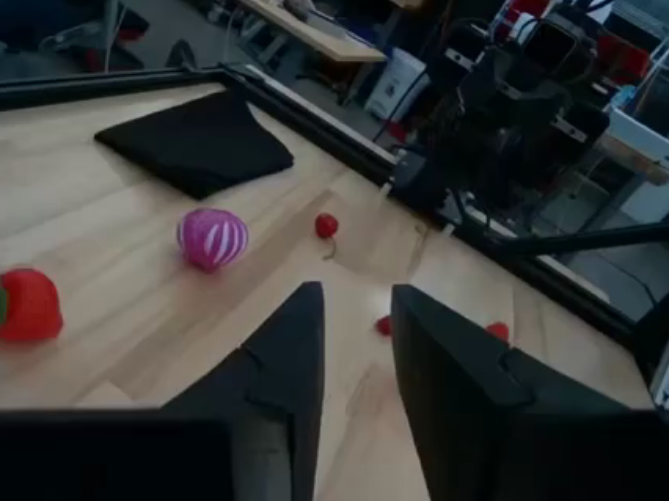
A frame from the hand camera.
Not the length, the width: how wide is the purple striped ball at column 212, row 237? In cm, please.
I'd say 5.2 cm.
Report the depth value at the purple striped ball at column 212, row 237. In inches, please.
Looks like 14.9 in.
